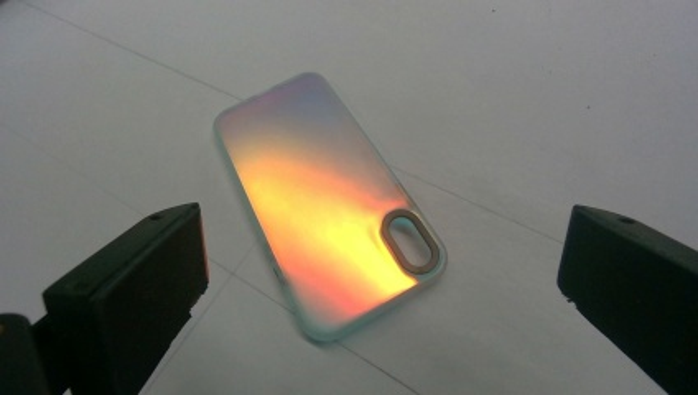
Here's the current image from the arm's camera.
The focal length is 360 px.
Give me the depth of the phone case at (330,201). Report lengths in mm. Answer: 193mm.
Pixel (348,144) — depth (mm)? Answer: 209mm.
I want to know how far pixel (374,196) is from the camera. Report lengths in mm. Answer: 192mm.
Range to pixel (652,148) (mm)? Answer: 191mm.
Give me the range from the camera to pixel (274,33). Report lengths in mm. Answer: 259mm.
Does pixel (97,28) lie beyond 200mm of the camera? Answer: Yes.
